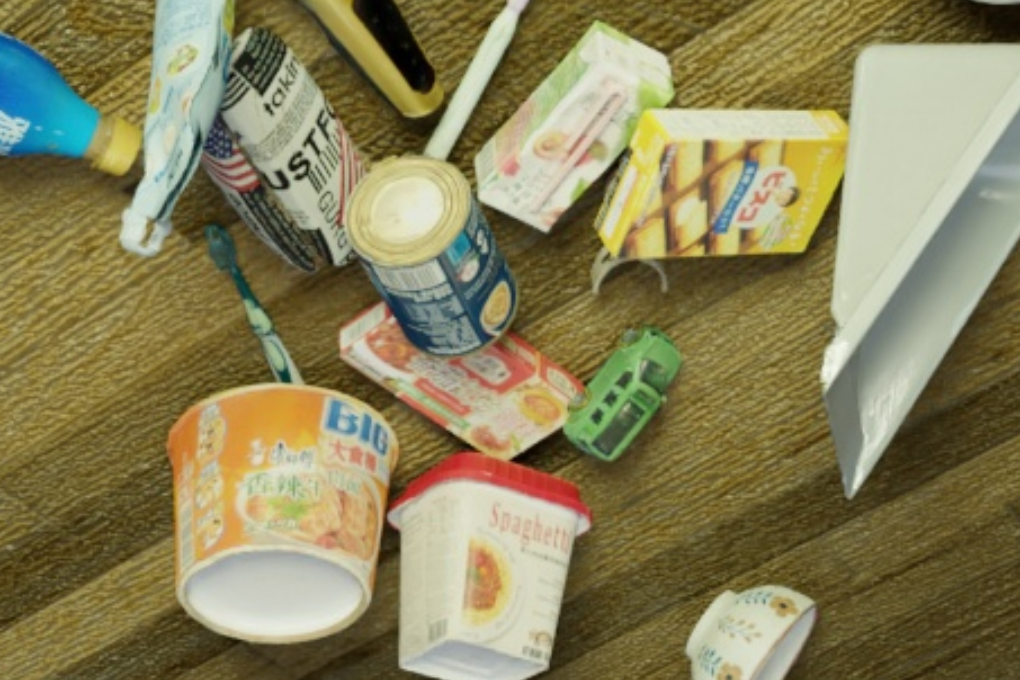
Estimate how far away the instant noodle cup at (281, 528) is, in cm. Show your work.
Edges: (280, 382), (280, 644)
Real size ≈ 16.7 cm
Apparent size = 644 - 382 = 262 px
Focal length ≈ 2070 px
Depth = focal length × real size / apparent size = 2070 × 16.7 / 262 = 131.9 cm
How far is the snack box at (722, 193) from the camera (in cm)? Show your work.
Edges: (611, 185), (838, 185)
Real size ≈ 13.0 cm
Apparent size = 838 - 611 = 227 px
Depth = focal length × real size / apparent size = 2070 × 13.0 / 227 = 118.5 cm
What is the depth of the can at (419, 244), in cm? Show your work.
Edges: (384, 159), (473, 351)
Real size ≈ 12.2 cm
Apparent size = √((473 - 384)² + (351 - 159)²) = 212 px
Depth = focal length × real size / apparent size = 2070 × 12.2 / 212 = 119.1 cm
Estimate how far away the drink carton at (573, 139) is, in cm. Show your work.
Edges: (646, 45), (497, 211)
Real size ≈ 12.7 cm
Apparent size = √((646 - 497)² + (211 - 45)²) = 223 px
Depth = focal length × real size / apparent size = 2070 × 12.7 / 223 = 117.9 cm
